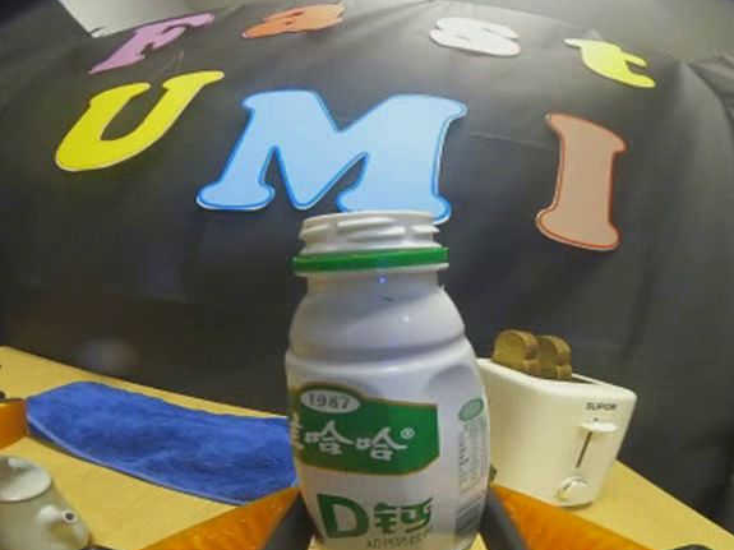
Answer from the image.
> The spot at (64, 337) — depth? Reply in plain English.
It's 57.4 centimetres away.
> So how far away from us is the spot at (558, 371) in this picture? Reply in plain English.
I'd estimate 34.5 centimetres.
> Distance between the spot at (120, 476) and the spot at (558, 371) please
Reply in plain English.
Somewhere around 43.3 centimetres.
